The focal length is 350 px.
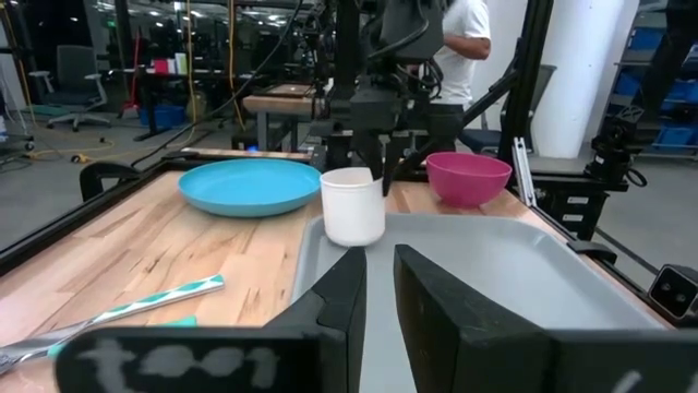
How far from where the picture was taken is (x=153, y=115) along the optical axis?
4044 millimetres

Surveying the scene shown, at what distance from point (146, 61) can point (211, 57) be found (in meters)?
0.724

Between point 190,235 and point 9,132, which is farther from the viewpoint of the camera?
point 9,132

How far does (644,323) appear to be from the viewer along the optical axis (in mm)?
338

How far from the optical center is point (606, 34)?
10.417 ft

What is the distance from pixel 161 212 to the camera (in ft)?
1.823

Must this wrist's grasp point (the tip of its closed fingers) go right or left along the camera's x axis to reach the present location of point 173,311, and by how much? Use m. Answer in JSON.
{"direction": "left", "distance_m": 0.183}

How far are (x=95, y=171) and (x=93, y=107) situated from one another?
15.441 feet

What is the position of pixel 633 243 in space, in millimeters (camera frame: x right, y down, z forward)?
(2012, 311, 2497)

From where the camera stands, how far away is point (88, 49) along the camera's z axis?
405.6cm

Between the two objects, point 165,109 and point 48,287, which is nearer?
point 48,287

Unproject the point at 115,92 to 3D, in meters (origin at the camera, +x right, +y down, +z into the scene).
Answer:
(-3.002, -1.371, 4.432)

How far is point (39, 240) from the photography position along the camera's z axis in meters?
0.437

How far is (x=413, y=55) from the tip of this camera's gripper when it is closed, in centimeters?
29.9

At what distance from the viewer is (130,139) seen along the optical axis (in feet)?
13.149

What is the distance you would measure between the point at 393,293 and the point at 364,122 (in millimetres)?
189

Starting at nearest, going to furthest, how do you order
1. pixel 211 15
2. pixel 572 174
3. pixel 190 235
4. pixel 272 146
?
1. pixel 190 235
2. pixel 572 174
3. pixel 272 146
4. pixel 211 15

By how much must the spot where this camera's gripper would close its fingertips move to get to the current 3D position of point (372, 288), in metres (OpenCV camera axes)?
(0.013, 0.079, 0.285)

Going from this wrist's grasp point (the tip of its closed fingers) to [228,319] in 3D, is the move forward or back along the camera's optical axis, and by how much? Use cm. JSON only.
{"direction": "forward", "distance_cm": 22.5}

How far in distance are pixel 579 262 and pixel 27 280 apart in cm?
63.2

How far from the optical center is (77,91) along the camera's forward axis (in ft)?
13.724

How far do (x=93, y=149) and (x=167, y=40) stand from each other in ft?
4.636

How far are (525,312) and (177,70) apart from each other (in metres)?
4.167

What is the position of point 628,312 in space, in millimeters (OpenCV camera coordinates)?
(281, 114, 355)

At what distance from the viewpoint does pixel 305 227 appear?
482 millimetres

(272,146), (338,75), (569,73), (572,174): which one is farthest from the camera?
(569,73)

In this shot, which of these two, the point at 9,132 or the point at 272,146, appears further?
the point at 9,132
